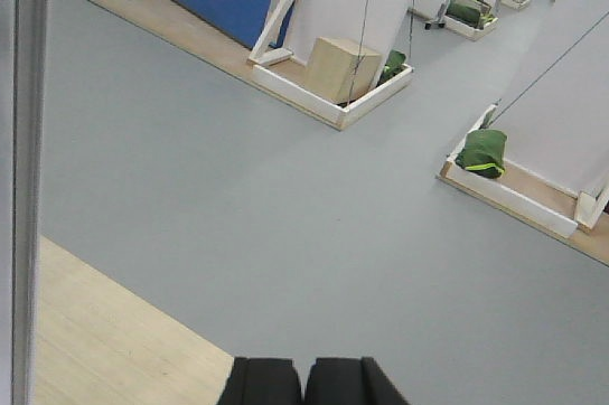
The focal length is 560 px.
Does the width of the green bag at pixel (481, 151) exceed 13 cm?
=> Yes
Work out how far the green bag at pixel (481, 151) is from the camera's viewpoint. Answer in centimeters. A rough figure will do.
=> 248 cm
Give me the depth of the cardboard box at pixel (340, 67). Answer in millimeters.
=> 2556 mm
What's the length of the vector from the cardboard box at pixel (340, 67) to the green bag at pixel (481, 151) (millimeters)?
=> 741 mm
